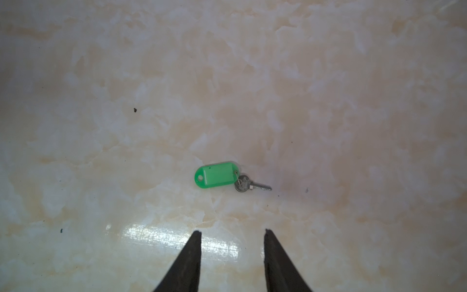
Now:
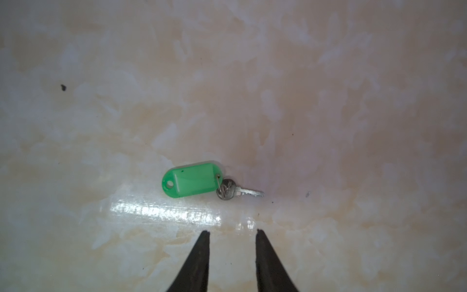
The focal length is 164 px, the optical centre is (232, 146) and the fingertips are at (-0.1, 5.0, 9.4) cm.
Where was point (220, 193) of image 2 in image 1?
[237, 186]
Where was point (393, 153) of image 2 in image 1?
[376, 158]
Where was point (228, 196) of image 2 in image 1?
[243, 189]
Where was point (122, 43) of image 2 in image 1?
[174, 82]
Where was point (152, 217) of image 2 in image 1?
[186, 204]
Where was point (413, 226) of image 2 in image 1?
[405, 223]
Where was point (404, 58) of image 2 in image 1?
[374, 87]
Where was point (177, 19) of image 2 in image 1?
[210, 66]
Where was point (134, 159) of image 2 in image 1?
[176, 158]
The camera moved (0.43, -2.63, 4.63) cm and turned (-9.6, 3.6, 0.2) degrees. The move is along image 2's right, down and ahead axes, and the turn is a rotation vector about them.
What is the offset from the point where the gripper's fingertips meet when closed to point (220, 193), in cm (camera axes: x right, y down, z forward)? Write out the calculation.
In image 1: (237, 186)
Lens distortion: small
With the camera's turn undone = (237, 186) rotated by (9.6, -3.6, -0.2) degrees = (227, 158)
Shift in y = 158 - 193 = -35 px
Pixels from centre = 158 - 146 = 12 px
Depth = (focal length * move down - pixels from centre * move ahead) / shift = (164 * (-2.63) - 12 * 4.63) / (-35) = (-431.32 - 55.56) / (-35) = -486.88 / (-35) = 13.9 cm
Right of the camera: about -1.0 cm
Down from the camera: about 3.7 cm
Offset = (right, down, depth) - fingertips = (-1.0, 3.7, 13.9) - (-0.1, 5.0, 9.4) = (-0.9, -1.3, 4.5) cm
Would the fingertips close on that exact spot? no
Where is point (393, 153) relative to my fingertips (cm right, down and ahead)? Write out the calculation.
In image 1: (376, 158)
Lens distortion: small
With the camera's turn undone = (376, 158) rotated by (9.6, -3.6, -0.2) degrees = (359, 130)
Shift in x = 359 - 393 = -34 px
Pixels from centre = 359 - 232 = 127 px
Depth = (focal length * move right - pixels from centre * move ahead) / shift = (164 * 0.43 - 127 * 4.63) / (-34) = (70.52 - 588.01) / (-34) = -517.49 / (-34) = 15.2 cm
Right of the camera = (x - centre x) * depth / focal length = (393 - 232) * 15.2 / 164 = 14.9 cm
Down from the camera = (y - centre y) * depth / focal length = (153 - 146) * 15.2 / 164 = 0.6 cm
Offset = (right, down, depth) - fingertips = (14.9, 0.6, 15.2) - (-0.1, 5.0, 9.4) = (15.0, -4.4, 5.8) cm
Would the fingertips close on that exact spot? no
